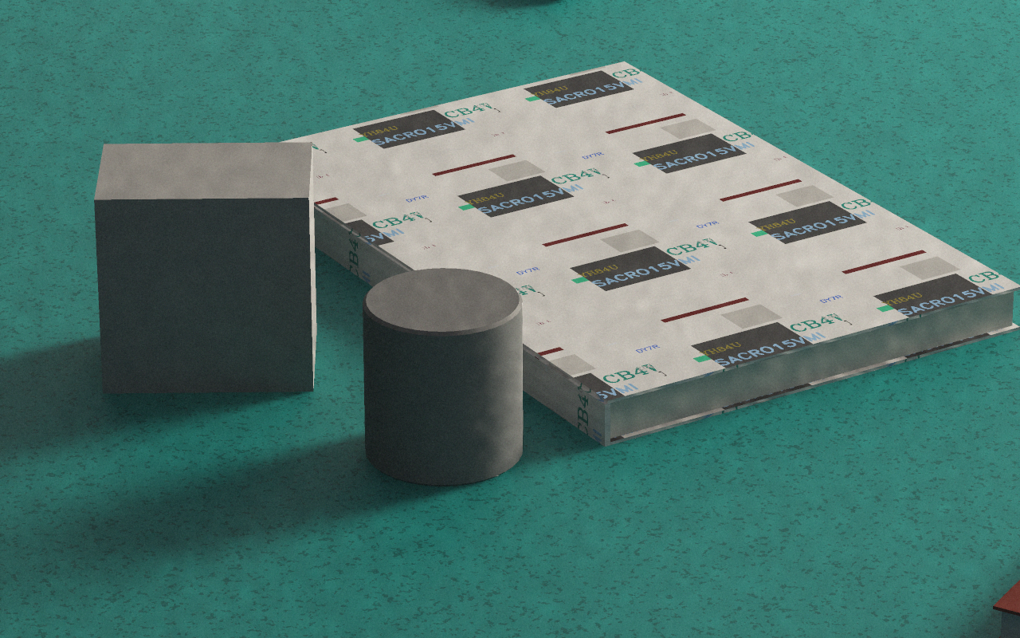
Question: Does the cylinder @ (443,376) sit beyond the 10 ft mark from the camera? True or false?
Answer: false

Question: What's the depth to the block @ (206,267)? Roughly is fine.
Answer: 4 ft

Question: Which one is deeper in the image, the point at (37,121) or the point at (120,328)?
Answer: the point at (37,121)

